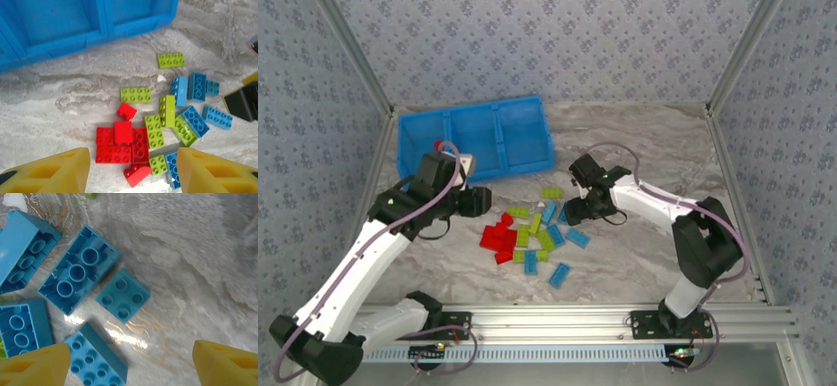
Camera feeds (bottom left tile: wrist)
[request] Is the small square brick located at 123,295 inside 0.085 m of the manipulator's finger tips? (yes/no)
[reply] yes
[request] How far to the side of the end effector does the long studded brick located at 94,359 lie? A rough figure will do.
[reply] 3 cm left
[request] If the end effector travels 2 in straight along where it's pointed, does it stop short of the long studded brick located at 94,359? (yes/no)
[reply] no
